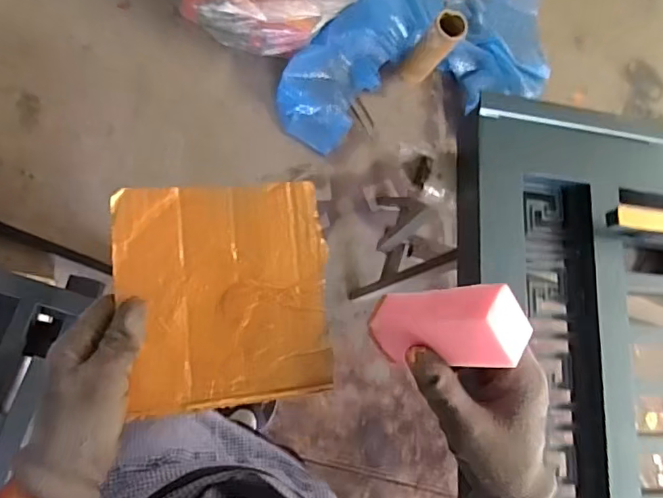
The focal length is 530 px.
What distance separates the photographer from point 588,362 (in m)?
0.784

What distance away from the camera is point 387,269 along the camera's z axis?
136.7 cm

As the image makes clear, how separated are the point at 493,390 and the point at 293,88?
4.357ft

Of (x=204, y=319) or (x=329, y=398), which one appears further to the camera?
(x=329, y=398)

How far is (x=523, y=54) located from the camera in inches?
70.99

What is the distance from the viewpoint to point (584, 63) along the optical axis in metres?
2.058

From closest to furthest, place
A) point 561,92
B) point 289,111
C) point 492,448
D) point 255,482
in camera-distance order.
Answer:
point 492,448, point 255,482, point 289,111, point 561,92

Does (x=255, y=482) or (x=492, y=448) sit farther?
(x=255, y=482)

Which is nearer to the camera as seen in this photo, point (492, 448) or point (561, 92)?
point (492, 448)

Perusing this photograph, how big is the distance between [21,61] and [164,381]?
1416 mm

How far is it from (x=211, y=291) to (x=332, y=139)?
4.068 feet

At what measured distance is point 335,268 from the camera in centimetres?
151.3

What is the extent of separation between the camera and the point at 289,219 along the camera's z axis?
1.329 ft

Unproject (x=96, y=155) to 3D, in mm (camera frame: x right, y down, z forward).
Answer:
(-648, -258, 1449)

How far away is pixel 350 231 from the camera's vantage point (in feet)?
5.019

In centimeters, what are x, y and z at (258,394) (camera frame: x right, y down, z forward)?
(-5.3, 10.5, 37.9)

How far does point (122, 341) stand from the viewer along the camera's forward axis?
34.3 cm

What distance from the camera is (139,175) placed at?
1459 mm

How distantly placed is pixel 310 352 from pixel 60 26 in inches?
58.52

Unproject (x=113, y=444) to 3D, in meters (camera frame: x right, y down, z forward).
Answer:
(-0.139, 0.125, 0.335)

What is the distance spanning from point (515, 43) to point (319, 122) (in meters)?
0.791

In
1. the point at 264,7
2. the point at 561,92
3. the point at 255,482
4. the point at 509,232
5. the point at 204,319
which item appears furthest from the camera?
the point at 561,92

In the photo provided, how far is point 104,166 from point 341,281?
732mm
